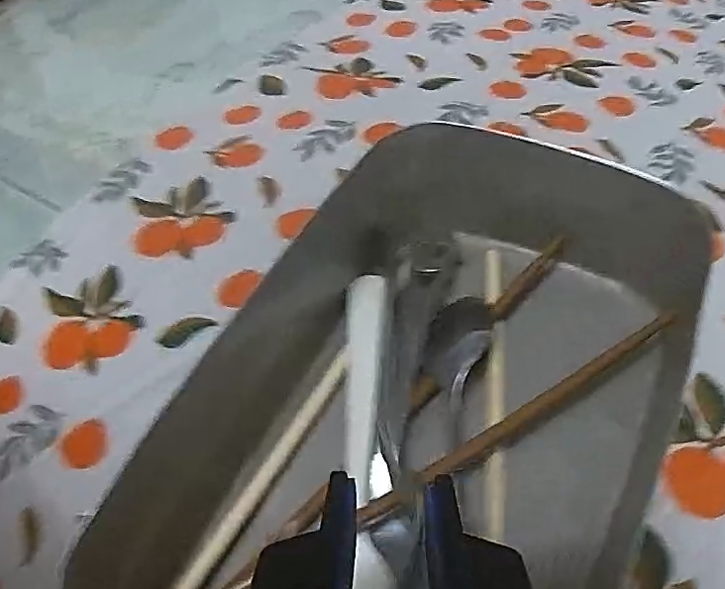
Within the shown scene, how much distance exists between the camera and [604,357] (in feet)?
0.661

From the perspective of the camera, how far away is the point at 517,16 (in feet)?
1.292

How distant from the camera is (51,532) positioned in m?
0.187

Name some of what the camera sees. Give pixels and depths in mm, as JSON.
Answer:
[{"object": "metal fork", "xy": [399, 560], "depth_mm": 163}, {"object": "white utensil handle", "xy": [363, 358], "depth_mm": 203}, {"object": "pale chopstick", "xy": [495, 368], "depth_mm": 206}, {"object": "metal tray", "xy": [676, 269], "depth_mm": 193}]

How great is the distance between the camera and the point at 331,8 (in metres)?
0.434

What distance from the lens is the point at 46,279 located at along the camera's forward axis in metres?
0.272

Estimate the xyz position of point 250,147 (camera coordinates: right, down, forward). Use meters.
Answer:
(-0.060, -0.078, 0.315)

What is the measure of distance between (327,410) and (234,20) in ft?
1.208

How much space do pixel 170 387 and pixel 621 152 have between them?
0.237 metres

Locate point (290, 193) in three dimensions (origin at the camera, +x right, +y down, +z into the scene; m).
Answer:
(-0.034, -0.048, 0.286)

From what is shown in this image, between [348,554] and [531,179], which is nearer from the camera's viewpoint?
[348,554]

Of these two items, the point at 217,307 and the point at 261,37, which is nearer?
the point at 217,307

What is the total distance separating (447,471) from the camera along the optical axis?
182 millimetres

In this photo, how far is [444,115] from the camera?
31.1 centimetres

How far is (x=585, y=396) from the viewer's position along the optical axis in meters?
0.198

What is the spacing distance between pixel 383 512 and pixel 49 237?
230 millimetres

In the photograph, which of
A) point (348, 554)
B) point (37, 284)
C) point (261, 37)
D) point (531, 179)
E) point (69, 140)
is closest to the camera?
point (348, 554)

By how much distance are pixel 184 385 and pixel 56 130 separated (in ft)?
1.031
